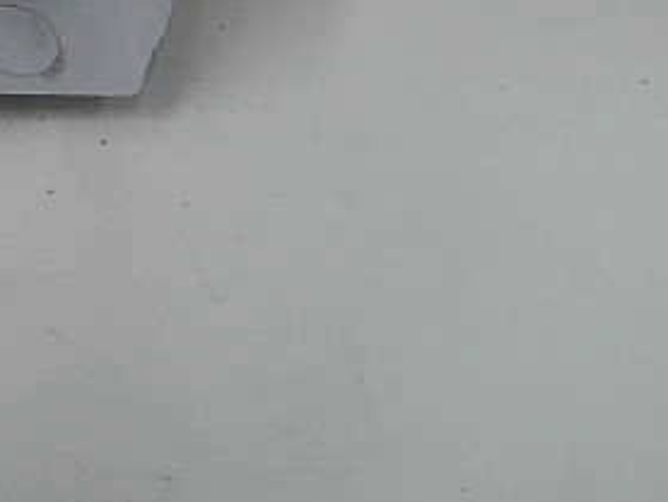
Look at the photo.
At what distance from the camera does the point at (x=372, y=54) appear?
0.572 metres
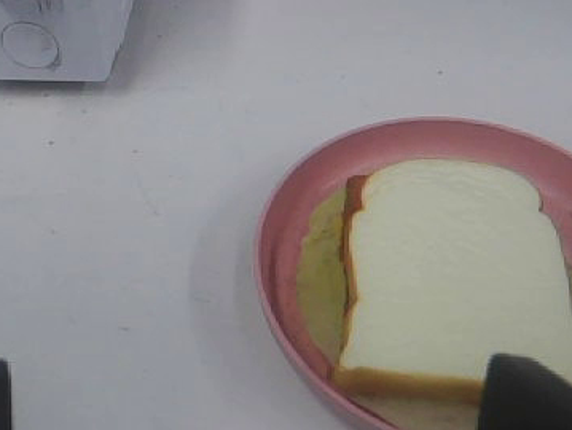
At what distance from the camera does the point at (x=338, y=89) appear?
0.536 metres
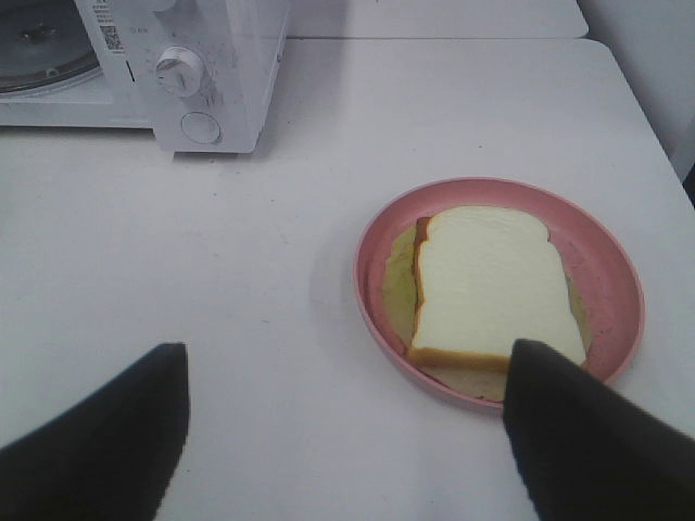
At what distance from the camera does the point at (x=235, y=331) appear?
0.406 metres
